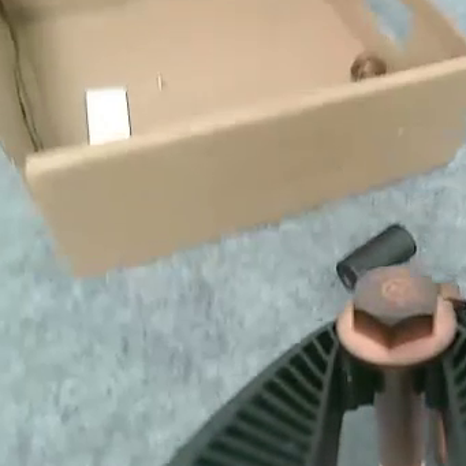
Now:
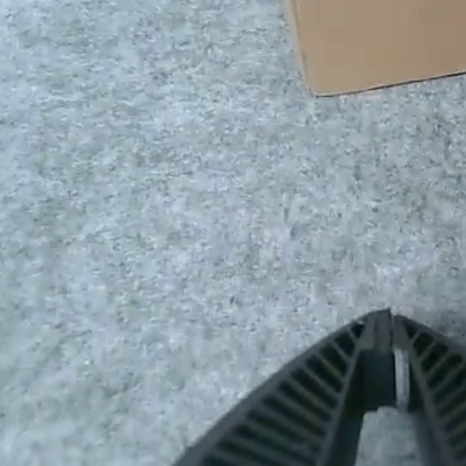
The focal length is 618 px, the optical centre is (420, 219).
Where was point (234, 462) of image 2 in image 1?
on the gripper
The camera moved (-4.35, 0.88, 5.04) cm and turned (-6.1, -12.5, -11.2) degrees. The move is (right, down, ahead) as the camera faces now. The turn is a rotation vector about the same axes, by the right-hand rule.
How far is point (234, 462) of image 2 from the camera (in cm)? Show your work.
Same point in image 1: it moves with the camera, so can't triangulate
Estimated depth ≈ 8.7 cm
